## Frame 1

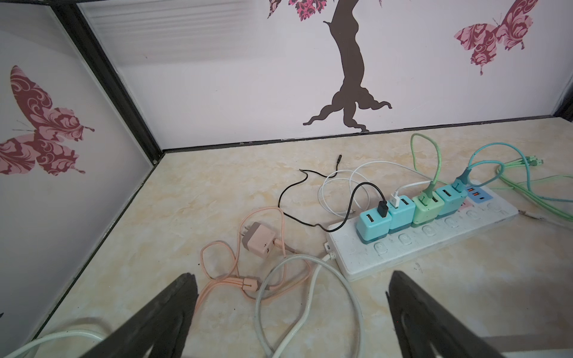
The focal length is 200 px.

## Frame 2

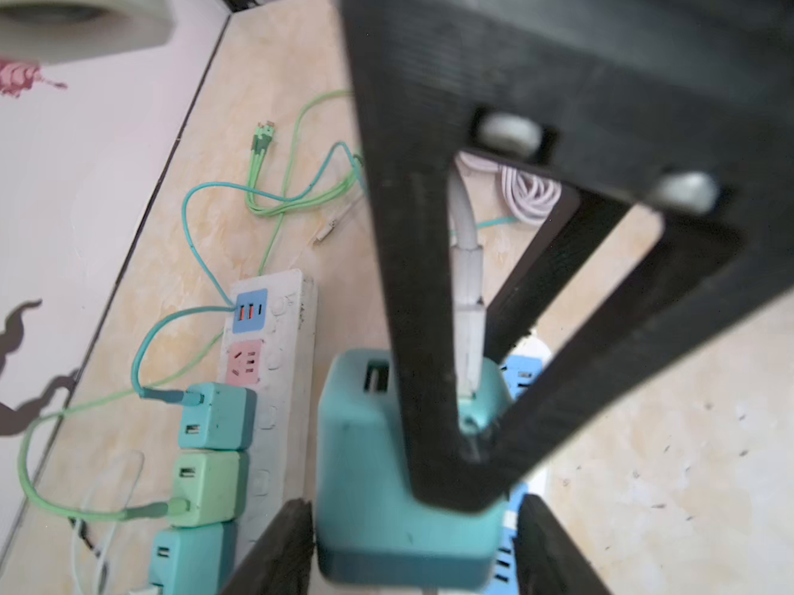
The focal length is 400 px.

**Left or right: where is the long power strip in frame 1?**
Right.

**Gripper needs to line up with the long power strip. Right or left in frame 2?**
Left.

